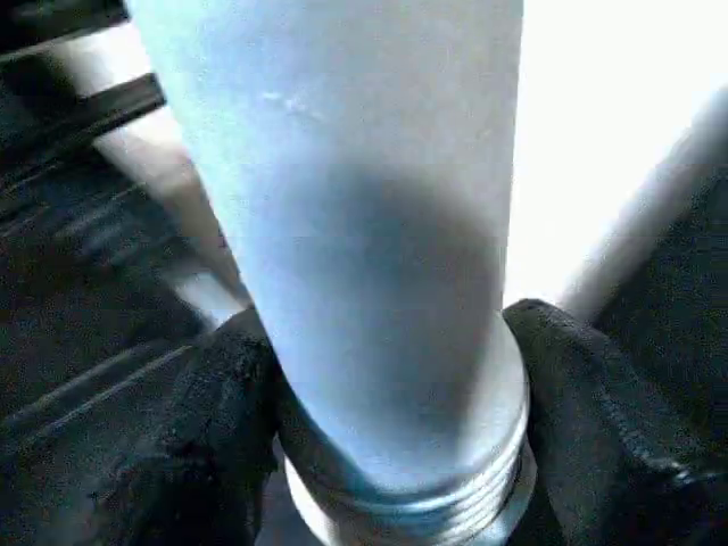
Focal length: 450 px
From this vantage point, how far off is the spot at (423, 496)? 7.8 centimetres.
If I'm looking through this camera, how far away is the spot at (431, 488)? 7.7 centimetres.
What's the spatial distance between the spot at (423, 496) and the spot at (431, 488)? 0.2 centimetres.
